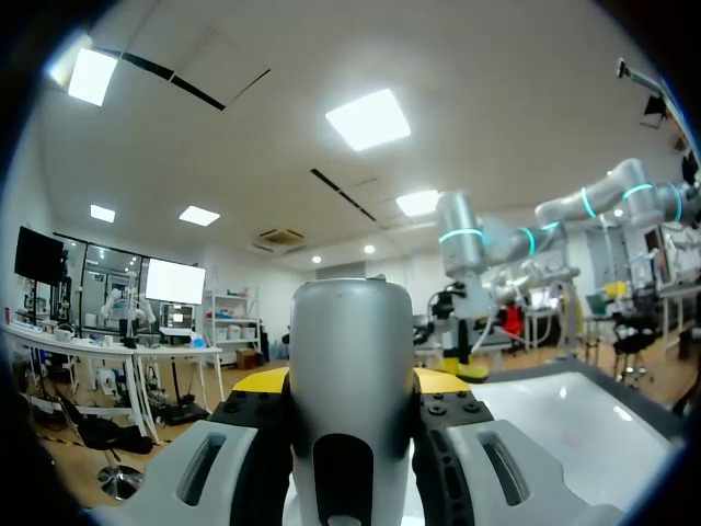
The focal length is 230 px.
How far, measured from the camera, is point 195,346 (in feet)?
4.843

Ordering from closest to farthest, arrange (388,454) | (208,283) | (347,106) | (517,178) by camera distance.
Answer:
(388,454), (347,106), (517,178), (208,283)

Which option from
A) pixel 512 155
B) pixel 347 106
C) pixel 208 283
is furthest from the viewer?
pixel 208 283

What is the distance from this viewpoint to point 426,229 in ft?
13.966

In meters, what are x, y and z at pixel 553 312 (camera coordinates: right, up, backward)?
(3.646, -0.767, -3.077)

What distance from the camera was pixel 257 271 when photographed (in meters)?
5.097

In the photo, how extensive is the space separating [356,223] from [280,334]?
3.238 m

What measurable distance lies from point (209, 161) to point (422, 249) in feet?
14.703

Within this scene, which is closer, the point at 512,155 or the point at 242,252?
the point at 512,155

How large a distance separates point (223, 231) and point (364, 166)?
291.5cm

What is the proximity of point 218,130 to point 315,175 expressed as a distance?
128.7 centimetres

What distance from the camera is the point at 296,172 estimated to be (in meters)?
2.483

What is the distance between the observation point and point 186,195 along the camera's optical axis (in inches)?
97.31

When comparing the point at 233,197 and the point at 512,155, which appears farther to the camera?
the point at 233,197

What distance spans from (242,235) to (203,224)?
86.1cm

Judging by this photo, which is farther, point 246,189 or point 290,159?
point 246,189

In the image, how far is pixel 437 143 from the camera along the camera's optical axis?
6.728 ft

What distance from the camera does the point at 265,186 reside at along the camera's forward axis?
2.670 m

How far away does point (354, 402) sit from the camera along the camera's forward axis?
0.069 meters

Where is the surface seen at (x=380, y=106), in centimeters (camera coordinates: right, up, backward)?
(19.9, 133.5, -153.3)

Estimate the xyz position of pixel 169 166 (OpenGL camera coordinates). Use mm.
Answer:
(-2167, 1223, -1826)

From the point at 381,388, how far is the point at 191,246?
5.528m

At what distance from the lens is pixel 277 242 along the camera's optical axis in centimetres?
455.4
